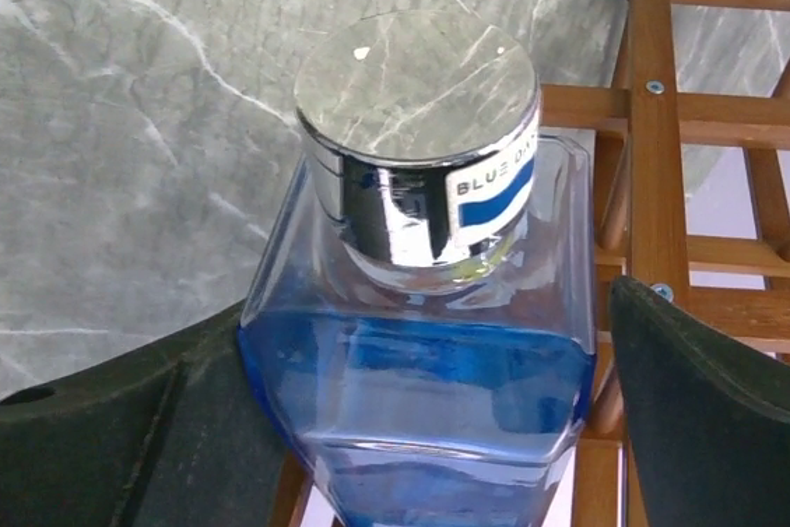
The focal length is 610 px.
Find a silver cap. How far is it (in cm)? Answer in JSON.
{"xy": [415, 87], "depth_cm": 7.9}
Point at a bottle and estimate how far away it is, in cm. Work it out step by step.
Location: (420, 312)
Edges: (256, 276), (593, 282)
Apparent span = sqrt((593 - 256)**2 + (282 - 276)**2) = 337 px
Actual span ~ 5.7 cm
Distance from the camera = focal length * actual span / apparent span = 610 * 5.7 / 337 = 10.3 cm
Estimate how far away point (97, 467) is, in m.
0.065
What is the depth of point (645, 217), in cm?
21.4
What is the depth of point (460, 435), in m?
0.104
